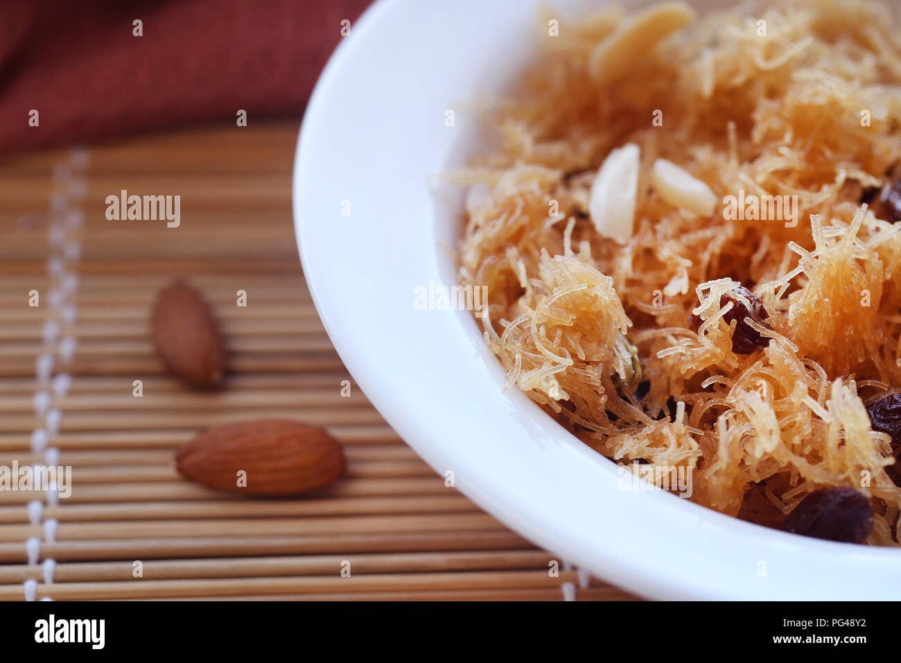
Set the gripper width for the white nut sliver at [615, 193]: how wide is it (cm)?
0.7 centimeters wide.
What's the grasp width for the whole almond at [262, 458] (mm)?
roughly 11 millimeters
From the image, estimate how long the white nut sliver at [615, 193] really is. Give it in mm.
I'd guess 13 millimeters.
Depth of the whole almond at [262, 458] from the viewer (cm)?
It's 17.6 centimeters away.
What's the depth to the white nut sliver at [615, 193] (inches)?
6.7 inches, roughly.
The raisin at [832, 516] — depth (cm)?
13.9 centimeters.
